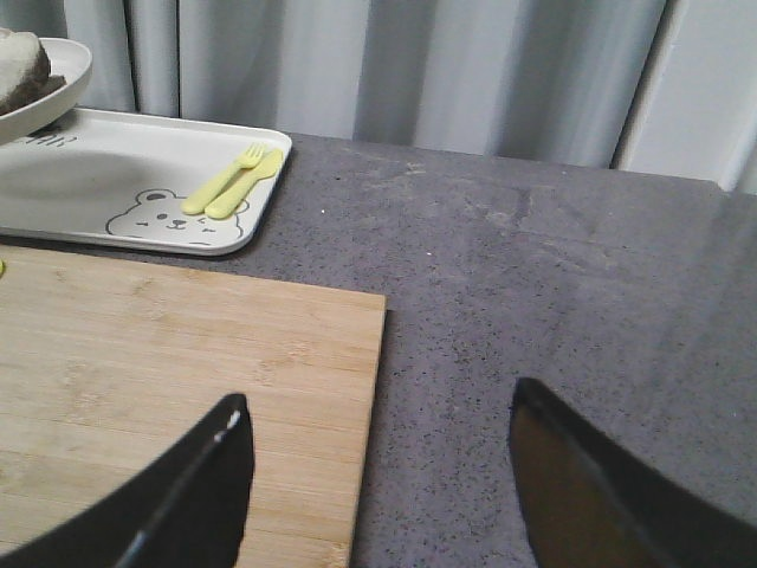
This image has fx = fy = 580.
**Question:** In a 1x2 grid whose cells are indexed by decreasing x, which cell contains the wooden cutting board @ <120, 349>, column 0 or column 1?
**Answer:** Column 1.

**Question:** After a vertical flip (top swapped with bottom), which half of the image would the part of the wooden cutting board @ <120, 349> be in, left or right?
**Answer:** Left.

